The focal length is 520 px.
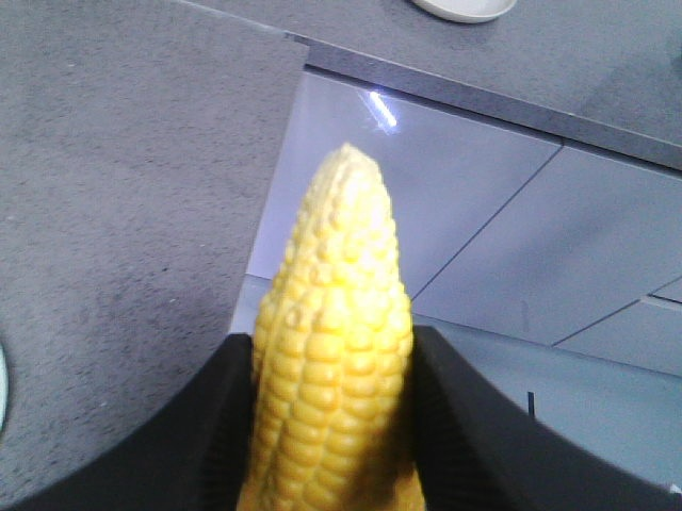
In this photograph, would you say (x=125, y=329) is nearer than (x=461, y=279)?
Yes

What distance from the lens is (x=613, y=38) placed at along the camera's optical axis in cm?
79.8

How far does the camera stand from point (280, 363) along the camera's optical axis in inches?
4.07

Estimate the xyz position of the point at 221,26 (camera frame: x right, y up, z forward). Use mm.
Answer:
(-129, 237, 625)

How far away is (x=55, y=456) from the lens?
368 millimetres

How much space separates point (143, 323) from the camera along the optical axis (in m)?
0.429

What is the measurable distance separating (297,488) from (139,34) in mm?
590

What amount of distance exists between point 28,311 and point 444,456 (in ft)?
1.357

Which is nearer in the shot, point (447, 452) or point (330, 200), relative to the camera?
point (447, 452)

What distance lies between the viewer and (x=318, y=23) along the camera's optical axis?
2.178 feet

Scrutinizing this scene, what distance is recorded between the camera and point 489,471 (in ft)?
0.223

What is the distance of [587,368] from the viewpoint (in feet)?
4.812

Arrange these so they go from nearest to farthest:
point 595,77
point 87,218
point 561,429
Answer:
point 87,218 → point 595,77 → point 561,429

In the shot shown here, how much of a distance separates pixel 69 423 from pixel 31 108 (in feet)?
0.993

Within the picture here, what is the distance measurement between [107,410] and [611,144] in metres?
0.686

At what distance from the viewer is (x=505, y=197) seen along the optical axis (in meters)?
0.862

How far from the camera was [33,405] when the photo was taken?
14.98 inches

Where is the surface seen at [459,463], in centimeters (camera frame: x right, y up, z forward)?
(1.9, -3.6, 7.9)

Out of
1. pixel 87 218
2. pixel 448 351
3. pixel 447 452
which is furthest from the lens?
pixel 87 218

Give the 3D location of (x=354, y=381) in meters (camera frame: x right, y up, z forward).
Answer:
(0.005, -0.030, 0.101)

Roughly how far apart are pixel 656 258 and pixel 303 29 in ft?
2.427

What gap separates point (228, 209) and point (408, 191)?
1.467ft
